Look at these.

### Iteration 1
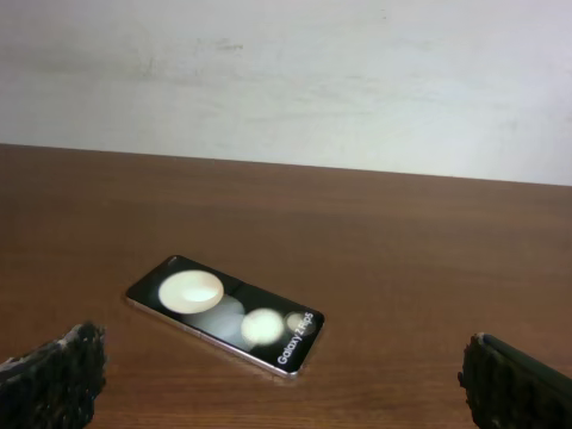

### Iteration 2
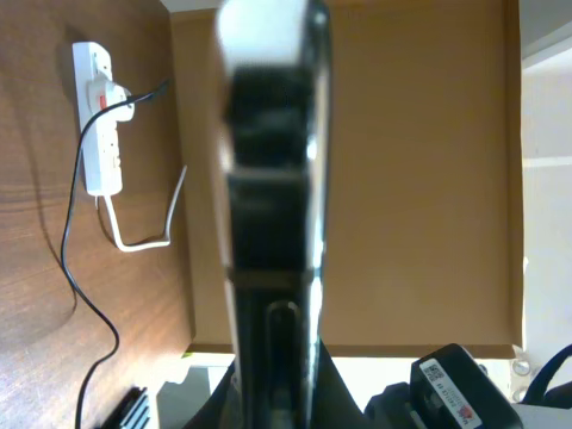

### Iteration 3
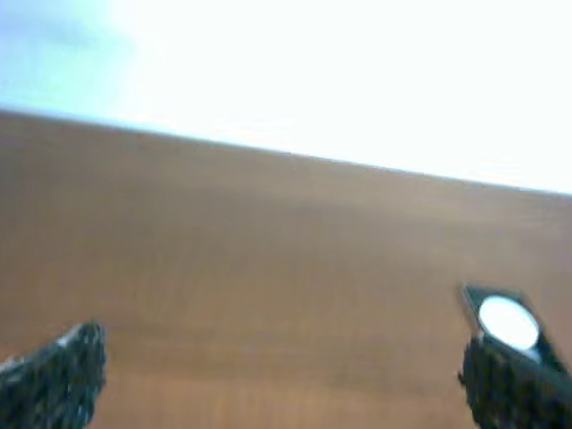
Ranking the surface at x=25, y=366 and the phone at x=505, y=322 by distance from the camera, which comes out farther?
The phone at x=505, y=322
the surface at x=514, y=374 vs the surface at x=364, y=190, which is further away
The surface at x=364, y=190
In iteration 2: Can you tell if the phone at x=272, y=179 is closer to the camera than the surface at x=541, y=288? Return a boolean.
True
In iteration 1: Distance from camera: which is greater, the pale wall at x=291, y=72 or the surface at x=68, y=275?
The pale wall at x=291, y=72
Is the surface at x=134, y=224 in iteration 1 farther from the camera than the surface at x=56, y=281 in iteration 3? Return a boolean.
True
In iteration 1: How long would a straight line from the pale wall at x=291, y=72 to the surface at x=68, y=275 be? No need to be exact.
0.39 m
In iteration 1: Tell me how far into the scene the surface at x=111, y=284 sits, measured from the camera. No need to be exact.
0.36 m
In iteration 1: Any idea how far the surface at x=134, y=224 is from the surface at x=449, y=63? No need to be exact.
0.49 m
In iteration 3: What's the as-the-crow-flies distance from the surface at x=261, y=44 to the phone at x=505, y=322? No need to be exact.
0.47 m
